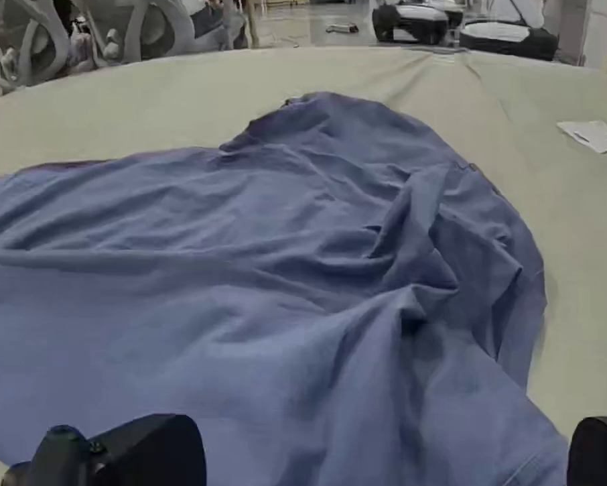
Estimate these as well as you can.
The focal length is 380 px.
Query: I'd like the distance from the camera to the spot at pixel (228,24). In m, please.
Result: 1.374
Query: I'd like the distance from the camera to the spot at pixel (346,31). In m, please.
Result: 3.788
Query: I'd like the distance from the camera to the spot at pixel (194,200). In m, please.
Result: 0.306
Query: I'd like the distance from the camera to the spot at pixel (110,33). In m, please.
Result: 1.077
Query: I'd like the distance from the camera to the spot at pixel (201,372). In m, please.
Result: 0.180
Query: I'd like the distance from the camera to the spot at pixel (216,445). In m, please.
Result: 0.148
